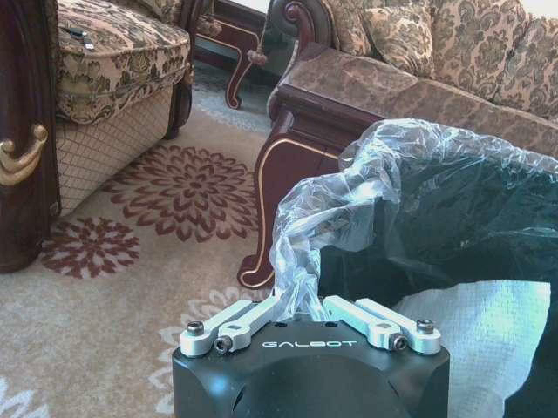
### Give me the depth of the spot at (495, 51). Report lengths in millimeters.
Seen from the camera, the spot at (495, 51) lies at a depth of 1998 millimeters.

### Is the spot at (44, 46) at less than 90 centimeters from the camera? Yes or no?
yes

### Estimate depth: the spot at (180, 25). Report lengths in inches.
Measured from the camera, the spot at (180, 25) is 41.3 inches away.

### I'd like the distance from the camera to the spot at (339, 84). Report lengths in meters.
From where the picture was taken, the spot at (339, 84) is about 0.712 meters away.

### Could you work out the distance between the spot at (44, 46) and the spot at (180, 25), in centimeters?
The vector from the spot at (44, 46) to the spot at (180, 25) has a length of 59.2 centimeters.

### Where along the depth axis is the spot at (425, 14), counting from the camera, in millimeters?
Measured from the camera, the spot at (425, 14) is 1913 millimeters away.

